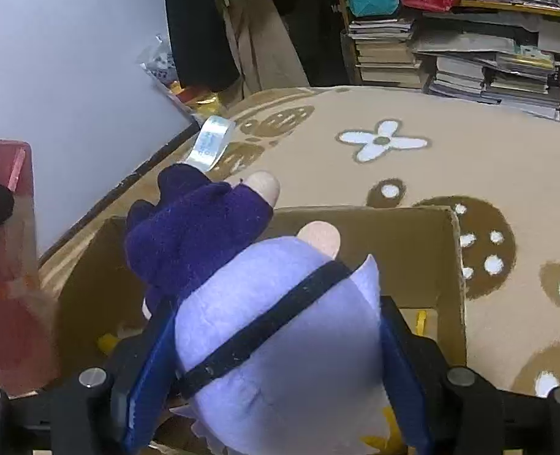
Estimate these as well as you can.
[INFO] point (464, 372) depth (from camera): 74 millimeters.
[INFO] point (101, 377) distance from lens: 73 millimeters.
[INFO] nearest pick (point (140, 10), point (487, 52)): Point (487, 52).
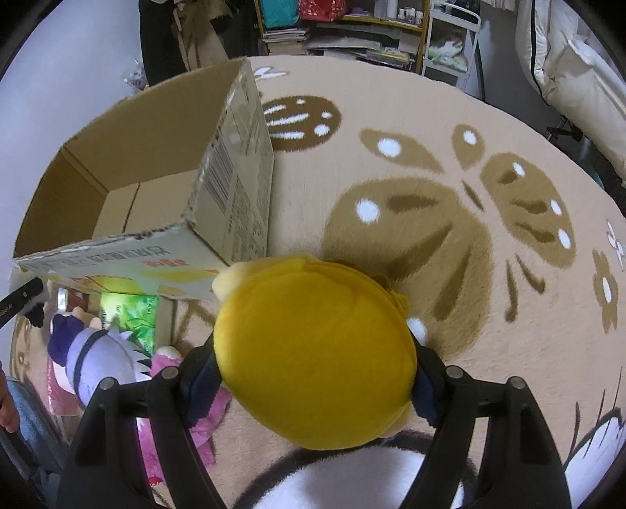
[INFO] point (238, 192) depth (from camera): 119 millimeters.
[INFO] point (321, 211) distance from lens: 196 millimeters.
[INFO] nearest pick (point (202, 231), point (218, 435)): Point (202, 231).
